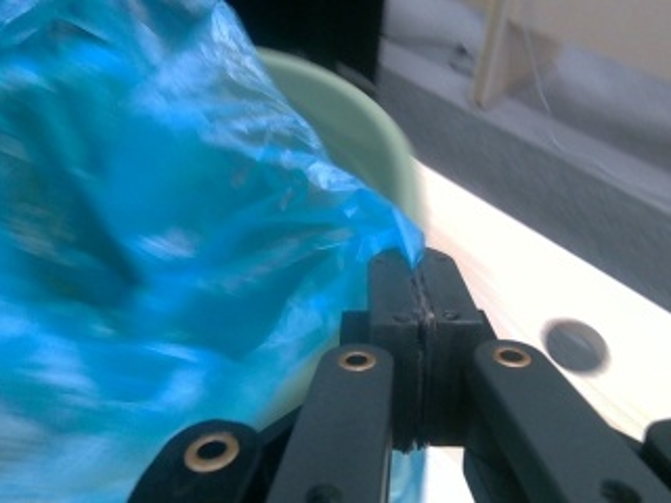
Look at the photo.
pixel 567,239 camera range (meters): 1.28
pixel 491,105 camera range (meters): 1.74
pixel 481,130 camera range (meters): 1.63
